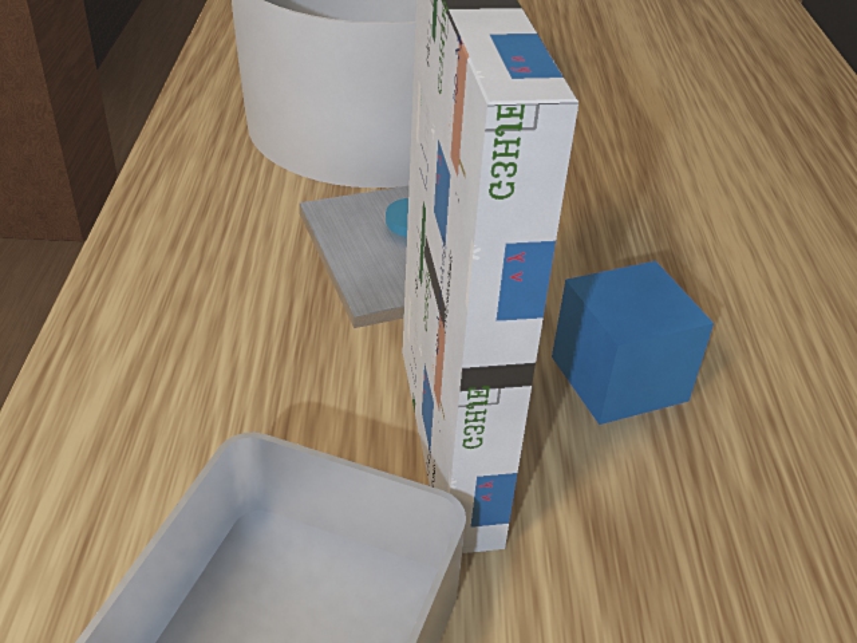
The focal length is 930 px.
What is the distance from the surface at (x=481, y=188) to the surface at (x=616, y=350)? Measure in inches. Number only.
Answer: 7.9
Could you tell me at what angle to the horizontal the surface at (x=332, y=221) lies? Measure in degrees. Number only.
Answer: 0
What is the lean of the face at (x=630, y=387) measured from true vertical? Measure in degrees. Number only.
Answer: 0
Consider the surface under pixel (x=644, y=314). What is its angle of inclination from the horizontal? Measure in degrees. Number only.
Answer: 0
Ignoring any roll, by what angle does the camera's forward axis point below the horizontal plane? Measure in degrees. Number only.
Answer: 40
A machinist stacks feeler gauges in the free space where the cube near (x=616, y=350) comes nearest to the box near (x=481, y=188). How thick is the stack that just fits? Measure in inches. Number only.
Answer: 2.4
